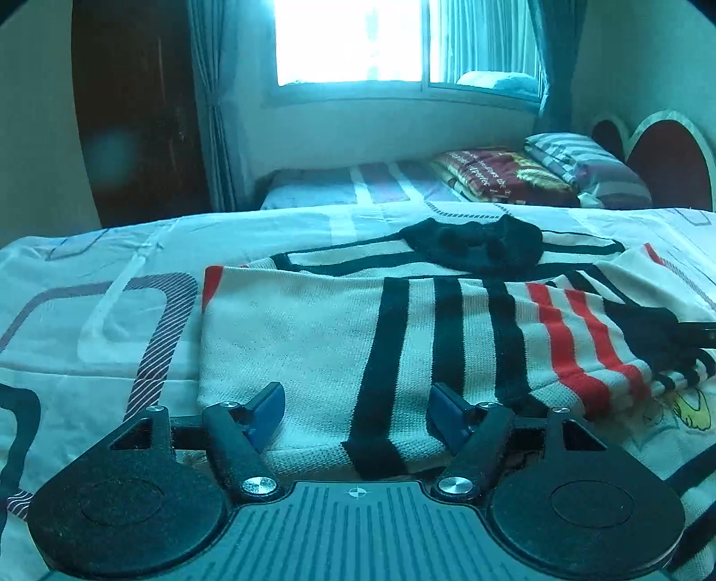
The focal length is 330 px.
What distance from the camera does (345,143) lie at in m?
1.591

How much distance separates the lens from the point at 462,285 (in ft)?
0.716

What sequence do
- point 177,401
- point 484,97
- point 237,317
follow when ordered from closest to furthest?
1. point 177,401
2. point 237,317
3. point 484,97

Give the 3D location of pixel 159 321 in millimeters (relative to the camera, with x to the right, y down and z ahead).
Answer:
(-151, 8, 225)

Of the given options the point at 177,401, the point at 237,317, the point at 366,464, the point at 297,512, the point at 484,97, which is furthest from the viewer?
the point at 484,97

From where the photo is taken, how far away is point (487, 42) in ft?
6.722

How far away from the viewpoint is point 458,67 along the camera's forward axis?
2178 mm

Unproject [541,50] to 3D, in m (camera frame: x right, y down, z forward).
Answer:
(1.048, -1.486, 1.249)

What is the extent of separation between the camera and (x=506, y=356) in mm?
168

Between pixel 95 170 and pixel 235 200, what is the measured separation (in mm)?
985

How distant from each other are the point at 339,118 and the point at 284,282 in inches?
63.53

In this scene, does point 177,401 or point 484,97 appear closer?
point 177,401

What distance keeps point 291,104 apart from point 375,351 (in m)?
1.686

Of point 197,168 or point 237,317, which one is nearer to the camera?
point 237,317

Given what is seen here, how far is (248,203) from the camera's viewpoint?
157.1 centimetres

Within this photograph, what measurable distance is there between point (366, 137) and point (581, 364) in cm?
171.4

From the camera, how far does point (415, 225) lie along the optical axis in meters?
0.311

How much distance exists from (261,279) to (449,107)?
1.795 m

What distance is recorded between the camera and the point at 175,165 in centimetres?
150.7

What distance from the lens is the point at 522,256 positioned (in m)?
0.282

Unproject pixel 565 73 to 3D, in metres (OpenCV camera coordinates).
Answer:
(1.217, -1.387, 1.294)

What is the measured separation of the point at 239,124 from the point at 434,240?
1.560 meters

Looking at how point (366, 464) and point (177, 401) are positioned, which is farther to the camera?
point (177, 401)
